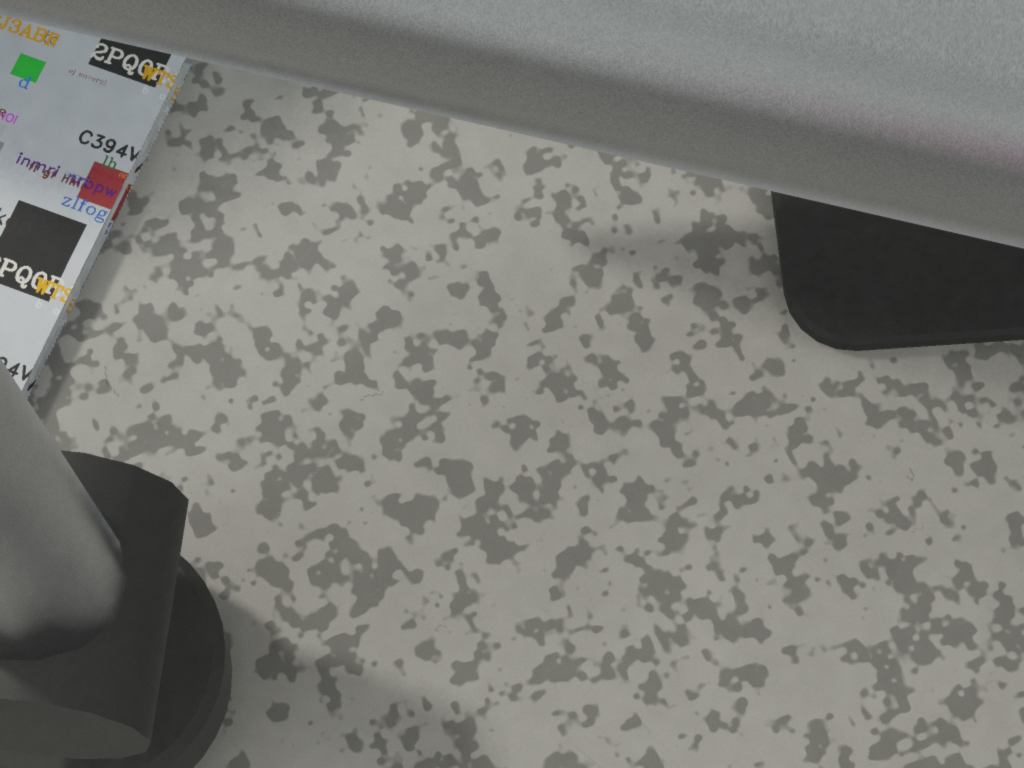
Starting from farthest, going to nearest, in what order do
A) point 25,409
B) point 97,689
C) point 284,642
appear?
point 284,642 → point 97,689 → point 25,409

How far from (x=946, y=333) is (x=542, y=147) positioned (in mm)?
175

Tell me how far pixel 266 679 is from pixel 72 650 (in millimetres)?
140

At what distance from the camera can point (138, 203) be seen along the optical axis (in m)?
1.00

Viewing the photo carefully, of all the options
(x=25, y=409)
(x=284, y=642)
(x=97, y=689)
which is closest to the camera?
(x=25, y=409)

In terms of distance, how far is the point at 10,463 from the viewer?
2.242 ft

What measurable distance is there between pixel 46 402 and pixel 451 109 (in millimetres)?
582

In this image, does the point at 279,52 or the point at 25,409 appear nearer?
the point at 279,52

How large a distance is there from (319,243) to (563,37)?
0.60 m

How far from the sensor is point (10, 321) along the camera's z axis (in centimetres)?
96.8

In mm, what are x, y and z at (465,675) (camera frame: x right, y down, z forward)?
(-17, 107, 930)

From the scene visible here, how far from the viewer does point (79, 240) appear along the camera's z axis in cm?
98.1

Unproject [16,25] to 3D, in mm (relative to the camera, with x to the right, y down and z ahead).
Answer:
(-198, -143, 1015)

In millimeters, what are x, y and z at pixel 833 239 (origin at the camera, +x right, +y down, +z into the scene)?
(125, -56, 986)

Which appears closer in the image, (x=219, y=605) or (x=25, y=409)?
(x=25, y=409)

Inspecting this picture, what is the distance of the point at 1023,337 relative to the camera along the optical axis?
3.207 feet

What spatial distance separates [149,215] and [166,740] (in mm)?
222

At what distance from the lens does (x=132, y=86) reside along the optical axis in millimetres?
1006

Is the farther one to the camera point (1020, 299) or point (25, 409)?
point (1020, 299)

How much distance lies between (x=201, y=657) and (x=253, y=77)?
0.828 feet

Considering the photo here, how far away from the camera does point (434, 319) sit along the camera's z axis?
98.2 cm

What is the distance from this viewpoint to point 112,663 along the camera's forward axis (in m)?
0.81

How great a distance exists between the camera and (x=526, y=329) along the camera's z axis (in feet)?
3.22
